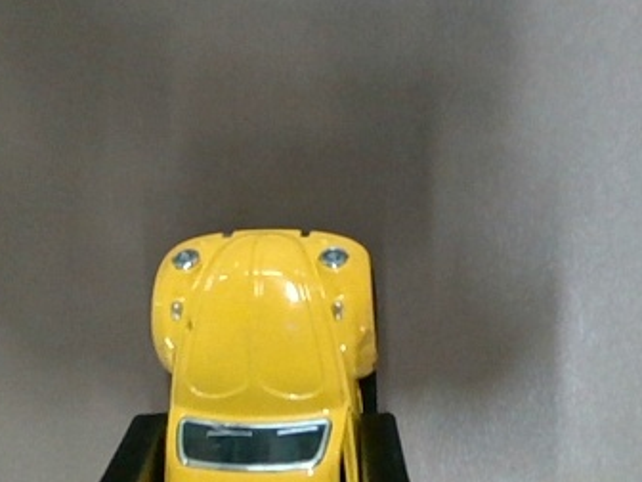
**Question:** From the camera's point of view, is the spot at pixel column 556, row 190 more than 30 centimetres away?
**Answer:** no

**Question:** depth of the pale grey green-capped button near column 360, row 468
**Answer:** pale grey green-capped button not found

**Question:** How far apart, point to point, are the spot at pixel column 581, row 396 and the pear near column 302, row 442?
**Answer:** not in the image

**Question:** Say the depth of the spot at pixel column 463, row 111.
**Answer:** 15.7 centimetres

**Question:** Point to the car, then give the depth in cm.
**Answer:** column 264, row 387, 14.4 centimetres

